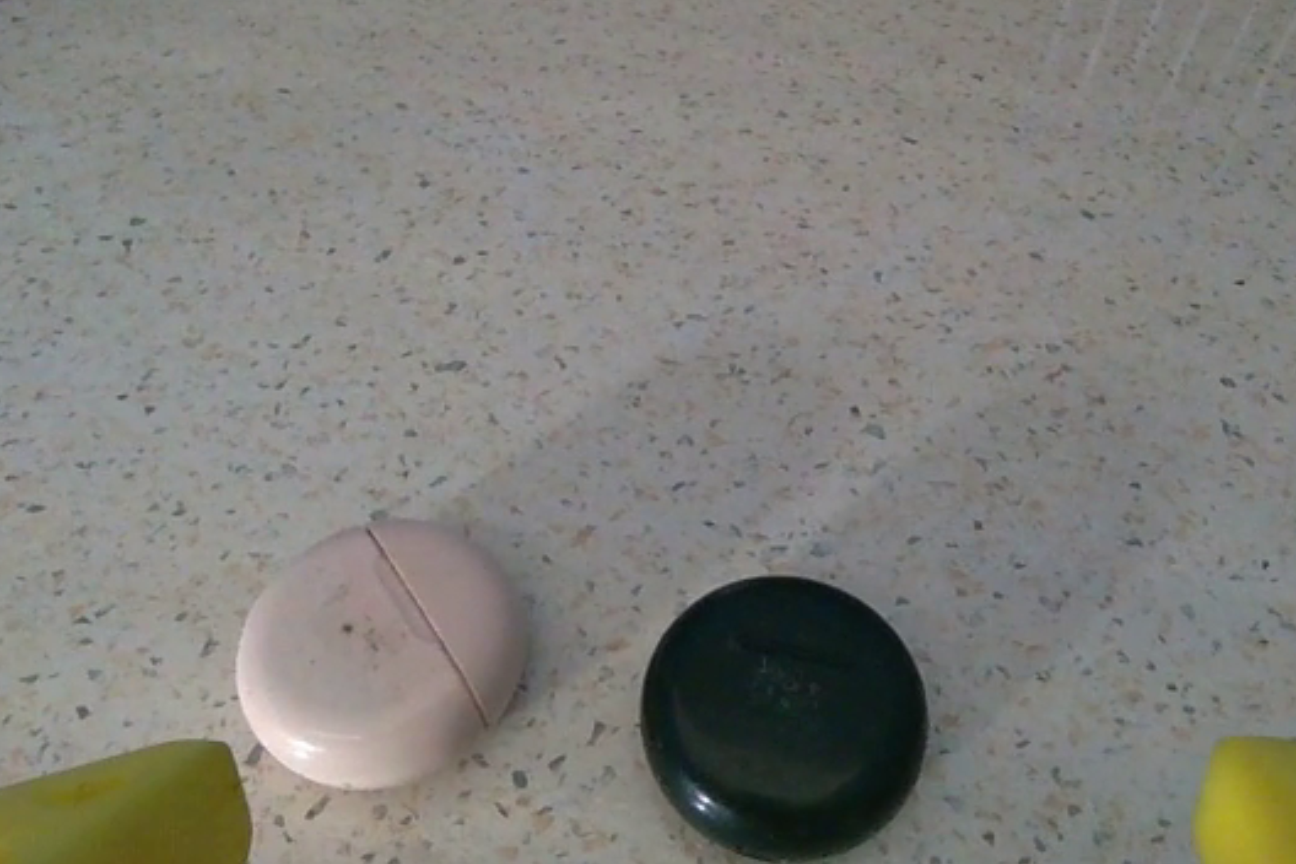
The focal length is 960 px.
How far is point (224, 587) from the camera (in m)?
0.19
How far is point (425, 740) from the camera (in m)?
0.16
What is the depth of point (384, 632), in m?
0.16
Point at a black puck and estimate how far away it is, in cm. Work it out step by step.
Pixel: (784, 713)
Edge pixels: (641, 719), (926, 719)
Span in the image = 926 - 641 = 285 px
Physical span ≈ 4.7 cm
Distance = focal length × physical span / span in the image = 960 × 4.7 / 285 = 15.8 cm
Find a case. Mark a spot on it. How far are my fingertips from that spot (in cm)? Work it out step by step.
Where the fingertips would meet: at (717, 789), depth ≈ 9.3 cm
Case: at (381, 651), depth ≈ 16.1 cm
Ahead = object depth - fingertip depth = 16.1 - 9.3 = 6.8 cm
Right of the fingertips ≈ -5.6 cm
Down from the fingertips ≈ 0.2 cm
Total distance = √(ahead² + right² + down²) = √(6.8² + (-5.6)² + 0.2²) = 8.8 cm
